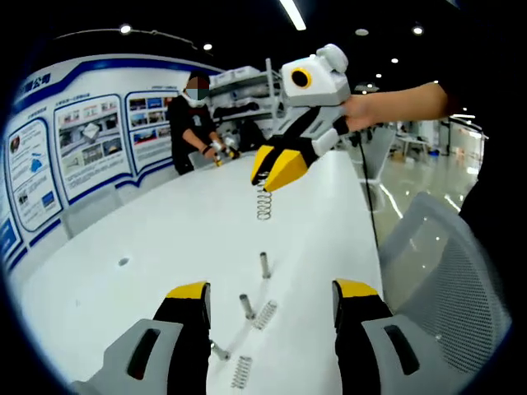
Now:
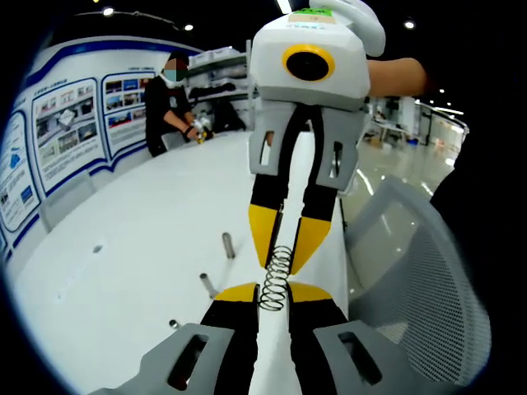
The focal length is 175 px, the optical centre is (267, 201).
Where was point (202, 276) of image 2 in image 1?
[241, 296]
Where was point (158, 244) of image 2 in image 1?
[189, 262]
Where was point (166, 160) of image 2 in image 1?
[194, 179]
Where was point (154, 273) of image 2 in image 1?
hidden
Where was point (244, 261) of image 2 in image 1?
[278, 281]
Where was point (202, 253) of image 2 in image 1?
[237, 272]
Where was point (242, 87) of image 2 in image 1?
[265, 106]
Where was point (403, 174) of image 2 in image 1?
[426, 187]
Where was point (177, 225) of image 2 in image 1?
[209, 243]
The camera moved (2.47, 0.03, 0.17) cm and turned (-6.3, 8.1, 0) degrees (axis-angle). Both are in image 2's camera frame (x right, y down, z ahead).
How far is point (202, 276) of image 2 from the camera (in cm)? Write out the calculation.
Match in image 1: (241, 296)
Lens distortion: too large to triangulate
Depth ≈ 21.4 cm
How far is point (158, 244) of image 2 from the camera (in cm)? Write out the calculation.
Match in image 1: (189, 262)
Lens distortion: too large to triangulate
Depth ≈ 33.7 cm
